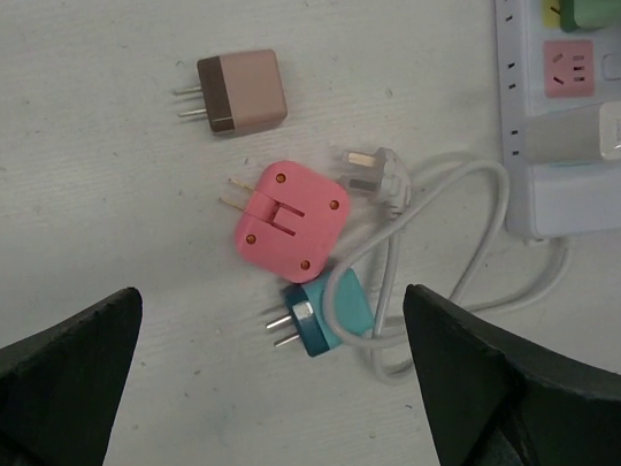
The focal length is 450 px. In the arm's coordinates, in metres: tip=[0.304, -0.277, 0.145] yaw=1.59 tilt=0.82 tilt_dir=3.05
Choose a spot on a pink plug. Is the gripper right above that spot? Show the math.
Pink plug: at (292, 222)
Going straight down, the gripper lands at: (257, 256)
Offset right in the image ≈ 0.020 m
Offset up in the image ≈ 0.021 m
Image right, in the arm's axes = (cos(yaw), sin(yaw)) = (cos(1.59), sin(1.59)) = (-0.019, 1.000)
Image up, in the arm's axes = (-sin(yaw), cos(yaw)) = (-1.000, -0.019)
Move = offset right × image right + offset up × image up = 0.020 × (-0.019, 1.000) + 0.021 × (-1.000, -0.019) = (-0.021, 0.020) m
Target = tip + move = (0.304, -0.277) + (-0.021, 0.020) = (0.283, -0.257) m
Length of the move = √((-0.021)² + 0.020²) = 0.029 m
Lined up (within 0.02 m)? 0.029 ≥ 0.02, so no
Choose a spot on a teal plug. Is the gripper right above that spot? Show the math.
Teal plug: at (303, 299)
Going straight down, the gripper lands at: (257, 256)
Offset right in the image ≈ 0.027 m
Offset up in the image ≈ -0.026 m
Image right, in the arm's axes = (cos(yaw), sin(yaw)) = (cos(1.59), sin(1.59)) = (-0.019, 1.000)
Image up, in the arm's axes = (-sin(yaw), cos(yaw)) = (-1.000, -0.019)
Move = offset right × image right + offset up × image up = 0.027 × (-0.019, 1.000) + (-0.026) × (-1.000, -0.019) = (0.025, 0.027) m
Target = tip + move = (0.304, -0.277) + (0.025, 0.027) = (0.329, -0.250) m
Length of the move = √(0.025² + 0.027²) = 0.037 m
Lined up (within 0.02 m)? 0.037 ≥ 0.02, so no
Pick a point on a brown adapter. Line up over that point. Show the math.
Brown adapter: at (240, 89)
Going straight down, the gripper lands at: (257, 256)
Offset right in the image ≈ -0.010 m
Offset up in the image ≈ 0.094 m
Image right, in the arm's axes = (cos(yaw), sin(yaw)) = (cos(1.59), sin(1.59)) = (-0.019, 1.000)
Image up, in the arm's axes = (-sin(yaw), cos(yaw)) = (-1.000, -0.019)
Move = offset right × image right + offset up × image up = -0.010 × (-0.019, 1.000) + 0.094 × (-1.000, -0.019) = (-0.094, -0.012) m
Target = tip + move = (0.304, -0.277) + (-0.094, -0.012) = (0.210, -0.289) m
Length of the move = √((-0.094)² + (-0.012)²) = 0.095 m
Lined up before the move (within 0.02 m)? 0.095 ≥ 0.02, so no
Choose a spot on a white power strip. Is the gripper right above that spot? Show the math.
White power strip: at (558, 199)
Going straight down, the gripper lands at: (257, 256)
Offset right in the image ≈ 0.189 m
Offset up in the image ≈ 0.036 m
Image right, in the arm's axes = (cos(yaw), sin(yaw)) = (cos(1.59), sin(1.59)) = (-0.019, 1.000)
Image up, in the arm's axes = (-sin(yaw), cos(yaw)) = (-1.000, -0.019)
Move = offset right × image right + offset up × image up = 0.189 × (-0.019, 1.000) + 0.036 × (-1.000, -0.019) = (-0.040, 0.188) m
Target = tip + move = (0.304, -0.277) + (-0.040, 0.188) = (0.264, -0.089) m
Length of the move = √((-0.040)² + 0.188²) = 0.192 m
Lined up (within 0.02 m)? 0.192 ≥ 0.02, so no
